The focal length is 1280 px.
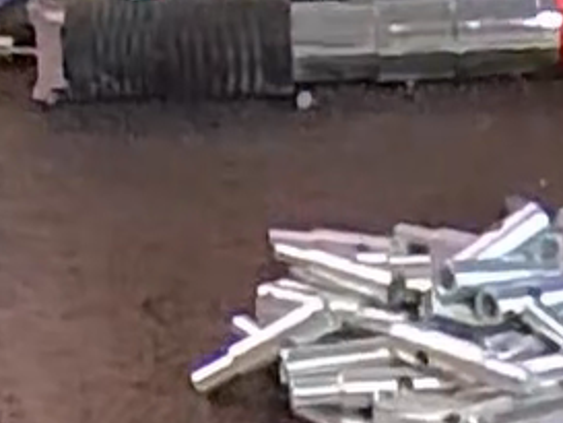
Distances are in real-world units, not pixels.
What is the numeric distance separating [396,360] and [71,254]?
0.140 meters

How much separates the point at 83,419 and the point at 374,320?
9.7 cm

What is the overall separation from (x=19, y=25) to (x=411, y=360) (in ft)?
0.833

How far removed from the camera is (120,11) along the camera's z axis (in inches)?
21.26

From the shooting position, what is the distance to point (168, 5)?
0.535m

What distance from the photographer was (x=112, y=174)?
1.683 feet

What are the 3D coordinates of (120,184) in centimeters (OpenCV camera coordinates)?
(-6.2, -1.1, 50.9)

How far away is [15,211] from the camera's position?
486 mm

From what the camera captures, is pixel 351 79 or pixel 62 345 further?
pixel 351 79

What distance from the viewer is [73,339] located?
44.8 centimetres

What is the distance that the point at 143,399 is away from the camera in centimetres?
42.4

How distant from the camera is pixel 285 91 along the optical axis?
526 mm

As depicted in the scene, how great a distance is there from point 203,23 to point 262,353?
0.536 feet

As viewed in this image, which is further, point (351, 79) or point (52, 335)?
point (351, 79)

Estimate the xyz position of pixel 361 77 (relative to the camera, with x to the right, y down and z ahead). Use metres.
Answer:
(0.033, -0.055, 0.526)

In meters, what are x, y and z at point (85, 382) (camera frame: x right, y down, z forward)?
(-0.063, 0.055, 0.433)

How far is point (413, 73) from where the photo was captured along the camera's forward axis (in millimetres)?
518

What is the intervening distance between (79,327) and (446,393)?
0.135 m

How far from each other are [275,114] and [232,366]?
0.141m

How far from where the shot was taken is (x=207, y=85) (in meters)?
0.528
